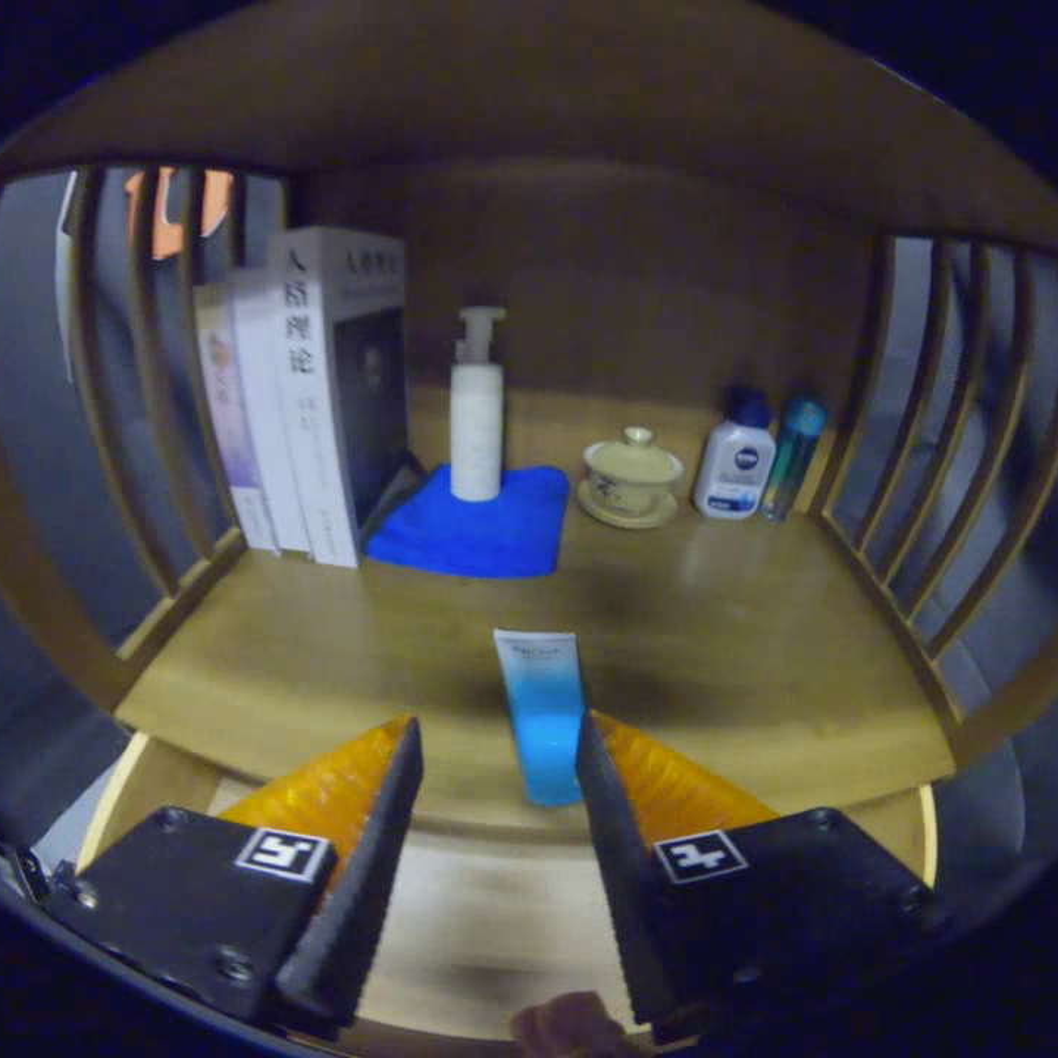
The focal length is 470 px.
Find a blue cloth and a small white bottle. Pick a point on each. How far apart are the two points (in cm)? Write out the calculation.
Blue cloth: at (456, 538), depth ≈ 33.5 cm
Small white bottle: at (736, 457), depth ≈ 36.7 cm
Offset in the image plane ≈ 24.4 cm
Depth offset = 36.7 − 33.5 = 3.2 cm
Distance = √(offset in the image plane² + depth offset²) = √(24.4² + 3.2²) = 24.6 cm
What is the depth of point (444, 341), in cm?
36.6
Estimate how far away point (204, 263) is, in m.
0.209
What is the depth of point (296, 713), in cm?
21.7
